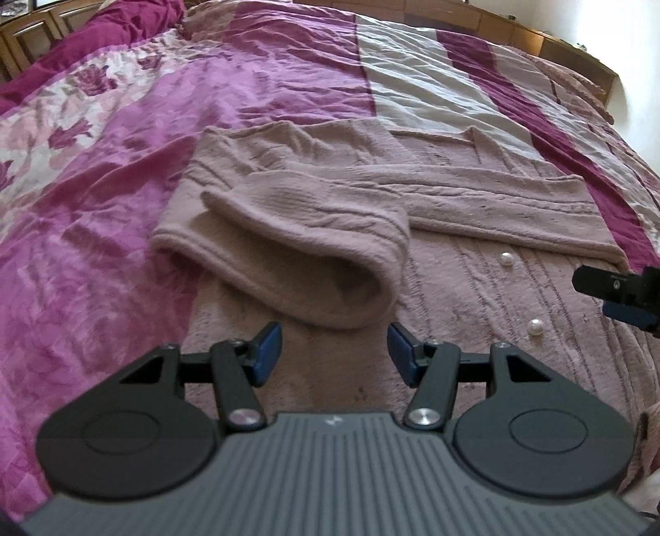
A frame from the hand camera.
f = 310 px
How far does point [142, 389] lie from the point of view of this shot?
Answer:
It's 6.1 centimetres away.
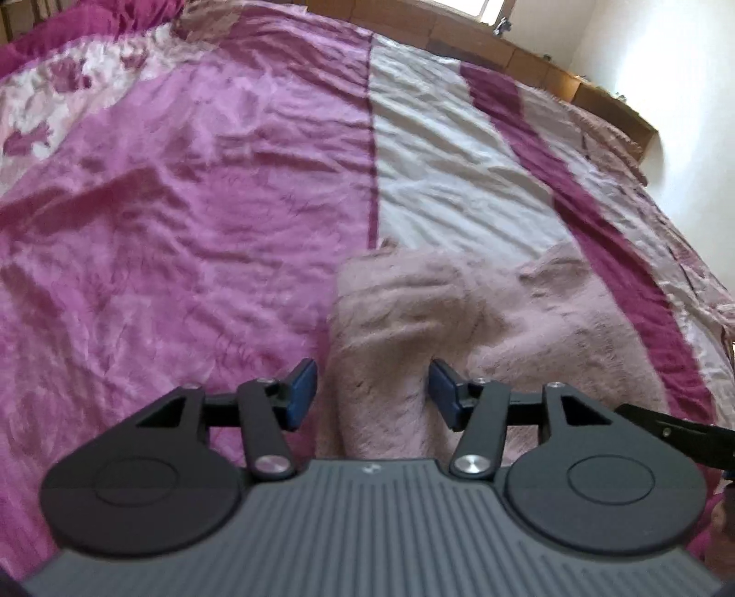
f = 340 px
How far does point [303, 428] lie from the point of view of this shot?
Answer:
It's 15.6 centimetres away.
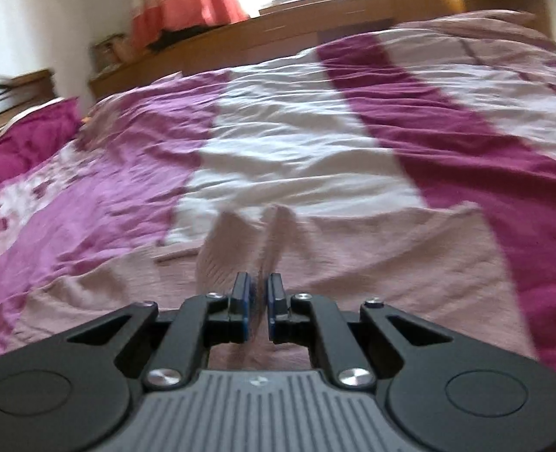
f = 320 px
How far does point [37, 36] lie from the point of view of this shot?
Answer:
It's 137.4 centimetres away.
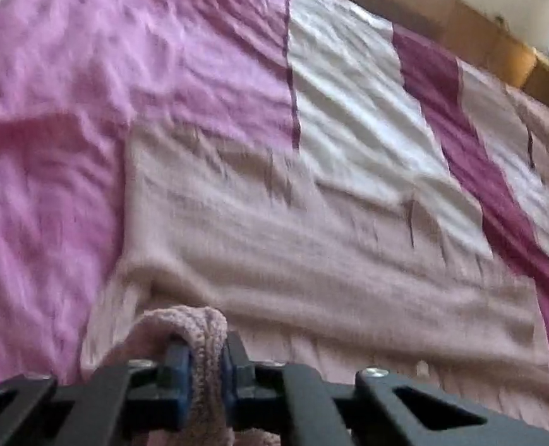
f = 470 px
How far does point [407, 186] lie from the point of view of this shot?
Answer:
It's 58.0 centimetres away.
